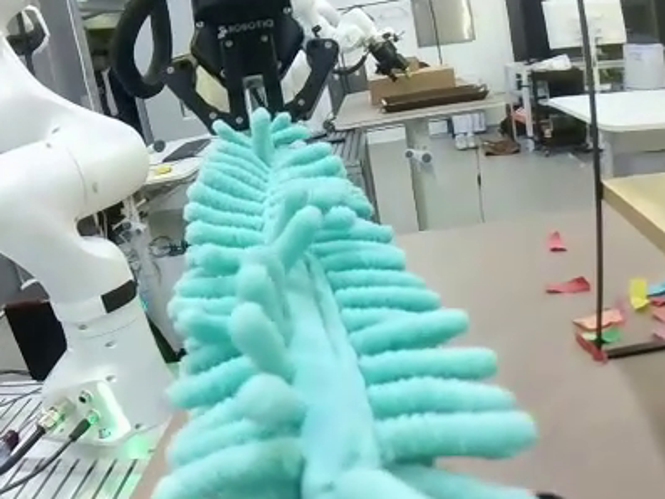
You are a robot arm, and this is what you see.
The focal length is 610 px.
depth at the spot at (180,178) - 2.28 metres.
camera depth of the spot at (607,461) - 0.38 metres.
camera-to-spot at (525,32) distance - 6.18 metres.
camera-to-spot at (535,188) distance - 3.87 metres.
